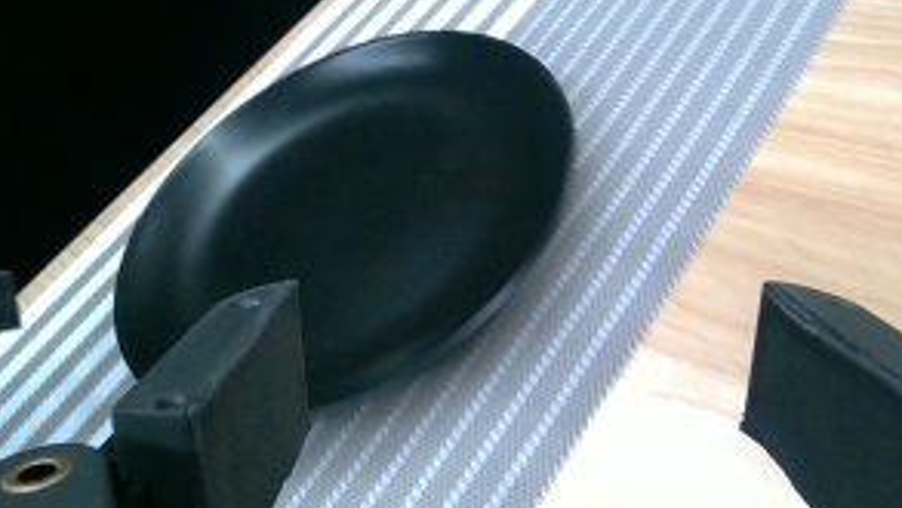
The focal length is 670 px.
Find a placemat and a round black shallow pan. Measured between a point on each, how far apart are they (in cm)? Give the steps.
Placemat: at (675, 29), depth ~ 31.0 cm
Round black shallow pan: at (367, 189), depth ~ 30.8 cm
Offset across the image ~ 16.1 cm
Depth offset = 31.0 - 30.8 = 0.2 cm
Total distance = sqrt(offset across the image**2 + depth offset**2) = sqrt(16.1**2 + 0.2**2) = 16.1 cm
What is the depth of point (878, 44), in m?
0.264
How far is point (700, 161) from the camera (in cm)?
26.0
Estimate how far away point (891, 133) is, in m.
0.238
